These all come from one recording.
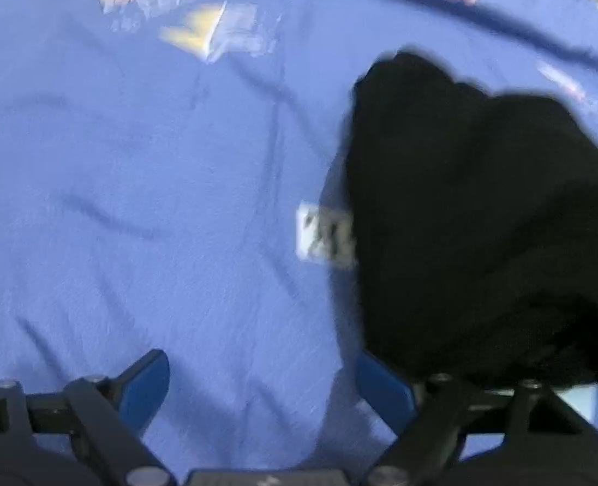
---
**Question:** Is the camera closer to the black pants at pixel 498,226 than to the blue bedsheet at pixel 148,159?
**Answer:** yes

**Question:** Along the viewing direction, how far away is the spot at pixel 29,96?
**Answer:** approximately 241 millimeters

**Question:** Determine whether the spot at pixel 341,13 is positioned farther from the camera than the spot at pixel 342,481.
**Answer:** yes

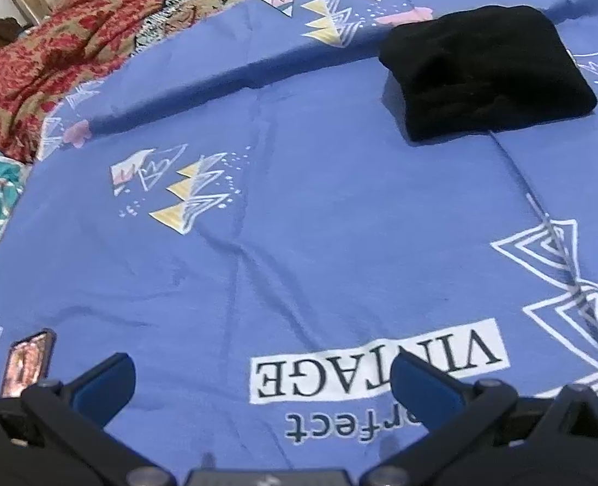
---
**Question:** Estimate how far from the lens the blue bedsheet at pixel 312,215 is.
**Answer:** approximately 358 millimeters

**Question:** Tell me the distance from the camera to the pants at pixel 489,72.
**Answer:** approximately 337 millimeters

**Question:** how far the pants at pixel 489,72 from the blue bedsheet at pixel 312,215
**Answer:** approximately 224 millimeters

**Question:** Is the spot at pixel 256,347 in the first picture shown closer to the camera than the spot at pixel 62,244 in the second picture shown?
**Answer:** yes

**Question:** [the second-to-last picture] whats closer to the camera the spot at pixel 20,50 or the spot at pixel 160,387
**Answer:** the spot at pixel 160,387

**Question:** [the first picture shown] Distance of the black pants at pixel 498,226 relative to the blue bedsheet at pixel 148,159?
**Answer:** approximately 186 millimeters

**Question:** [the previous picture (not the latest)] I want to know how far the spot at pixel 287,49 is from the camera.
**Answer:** approximately 334 millimeters

